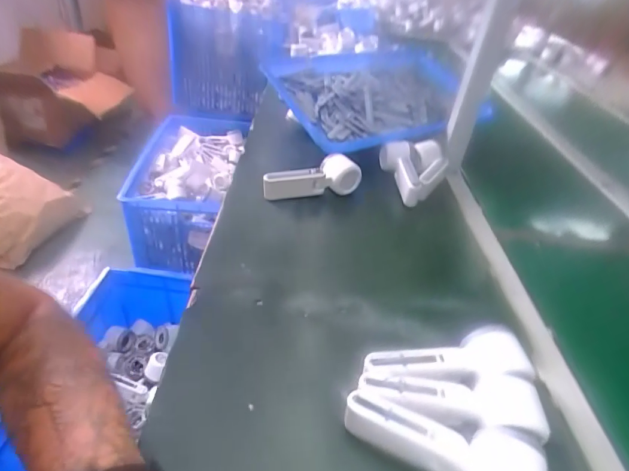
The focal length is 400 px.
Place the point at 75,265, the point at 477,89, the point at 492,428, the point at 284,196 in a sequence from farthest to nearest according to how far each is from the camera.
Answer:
the point at 75,265 > the point at 477,89 > the point at 284,196 > the point at 492,428

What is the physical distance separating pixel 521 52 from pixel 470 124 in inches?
46.52

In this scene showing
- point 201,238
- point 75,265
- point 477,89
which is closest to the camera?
point 477,89

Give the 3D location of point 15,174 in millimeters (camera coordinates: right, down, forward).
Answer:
(-981, -199, 1302)

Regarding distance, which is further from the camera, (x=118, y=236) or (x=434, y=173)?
(x=118, y=236)

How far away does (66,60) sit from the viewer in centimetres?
156.3

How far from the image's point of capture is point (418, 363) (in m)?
0.39

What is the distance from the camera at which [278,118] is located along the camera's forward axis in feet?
2.50

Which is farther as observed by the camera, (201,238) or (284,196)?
(201,238)

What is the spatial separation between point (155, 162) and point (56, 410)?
43.40 inches

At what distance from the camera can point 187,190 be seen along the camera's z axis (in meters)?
1.21

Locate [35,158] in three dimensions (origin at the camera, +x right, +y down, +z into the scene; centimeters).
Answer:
(-115.2, -32.0, 164.1)

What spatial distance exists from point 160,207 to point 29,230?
0.54 meters

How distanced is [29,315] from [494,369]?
15.77 inches

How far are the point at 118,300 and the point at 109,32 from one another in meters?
1.31

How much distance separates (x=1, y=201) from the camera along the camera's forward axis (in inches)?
49.97

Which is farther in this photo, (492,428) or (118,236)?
(118,236)

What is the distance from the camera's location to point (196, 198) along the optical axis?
3.839 feet

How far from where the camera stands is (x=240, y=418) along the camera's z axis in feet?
1.22

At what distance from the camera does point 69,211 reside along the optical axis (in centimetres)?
140.6

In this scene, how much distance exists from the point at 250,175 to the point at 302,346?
1.607 feet

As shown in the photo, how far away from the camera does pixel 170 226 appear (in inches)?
44.45

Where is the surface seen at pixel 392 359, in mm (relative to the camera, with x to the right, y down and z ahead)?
(77, 121, 388)
